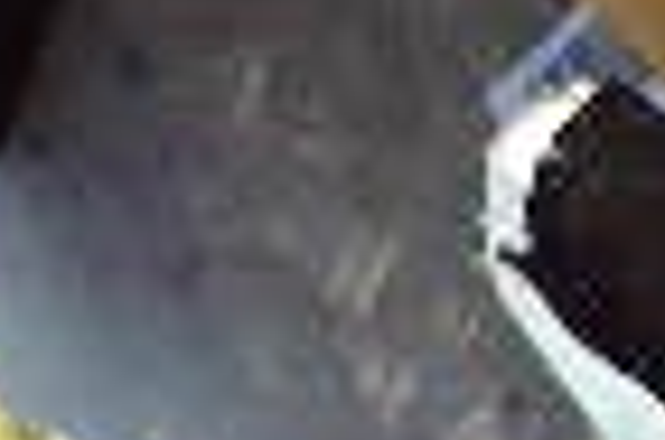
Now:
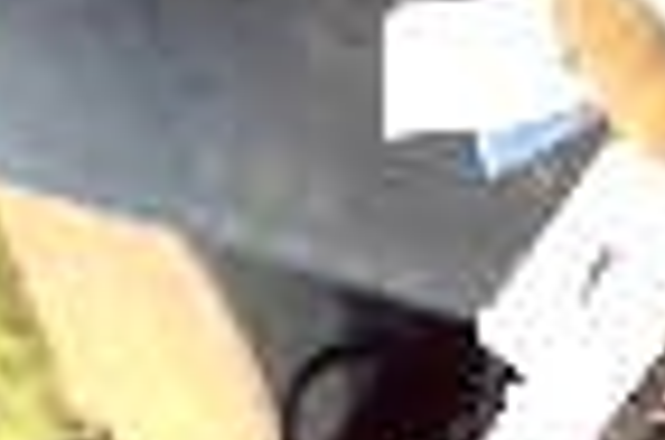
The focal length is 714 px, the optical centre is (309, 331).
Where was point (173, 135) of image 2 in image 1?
[120, 405]
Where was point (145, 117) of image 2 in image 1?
[95, 375]
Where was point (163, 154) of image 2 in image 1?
[112, 418]
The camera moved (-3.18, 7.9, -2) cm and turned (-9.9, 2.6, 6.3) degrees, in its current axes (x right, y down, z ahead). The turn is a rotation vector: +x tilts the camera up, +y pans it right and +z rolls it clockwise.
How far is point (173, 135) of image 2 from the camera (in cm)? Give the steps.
In image 1: (120, 405)
Lens distortion: small
Without the rotation = (120, 405) rotated by (9.9, -2.6, -6.3) degrees = (89, 304)
Parallax in y = 304 - 135 = 169 px
Pixels from centre = 304 - 331 = -27 px
Depth = (focal length * move down - pixels from centre * move ahead) / parallax = (714 * 7.9 - (-27) * (-2)) / 169 = (5640.6 - 54) / 169 = 5586.6 / 169 = 33.1 cm
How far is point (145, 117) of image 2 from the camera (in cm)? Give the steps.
In image 1: (95, 375)
Lens distortion: too large to triangulate
Depth by eye ~ 32.3 cm
